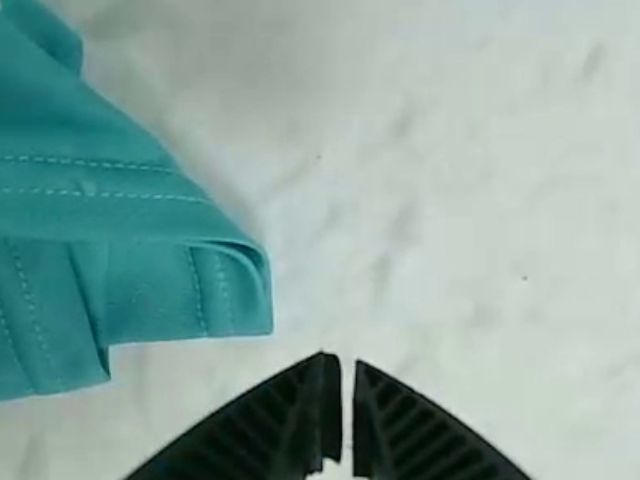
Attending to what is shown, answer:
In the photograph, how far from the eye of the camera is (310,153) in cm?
17.5

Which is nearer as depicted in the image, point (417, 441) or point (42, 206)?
point (417, 441)

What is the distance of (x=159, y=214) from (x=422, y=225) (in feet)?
0.199

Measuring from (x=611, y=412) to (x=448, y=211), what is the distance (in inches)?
2.75

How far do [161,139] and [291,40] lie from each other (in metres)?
0.037

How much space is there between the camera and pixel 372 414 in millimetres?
118

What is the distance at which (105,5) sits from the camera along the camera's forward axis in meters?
0.169

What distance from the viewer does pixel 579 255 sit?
0.179 meters

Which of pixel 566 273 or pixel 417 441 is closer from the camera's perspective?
pixel 417 441

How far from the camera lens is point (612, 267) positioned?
0.179m

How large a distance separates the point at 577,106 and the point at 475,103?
0.024 metres

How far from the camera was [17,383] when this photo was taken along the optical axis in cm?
18.5

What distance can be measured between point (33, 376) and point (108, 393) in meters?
0.018

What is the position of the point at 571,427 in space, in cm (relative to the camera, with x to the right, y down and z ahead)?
(6.6, 4.9, 18.9)

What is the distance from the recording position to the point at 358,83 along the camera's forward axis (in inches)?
6.74

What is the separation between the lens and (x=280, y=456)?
107 mm

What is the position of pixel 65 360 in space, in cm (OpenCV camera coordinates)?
(-6.1, 2.9, 18.4)

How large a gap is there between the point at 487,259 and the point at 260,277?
55 millimetres

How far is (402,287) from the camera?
7.16 inches

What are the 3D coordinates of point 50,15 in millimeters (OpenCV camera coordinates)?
(-57, -48, 167)
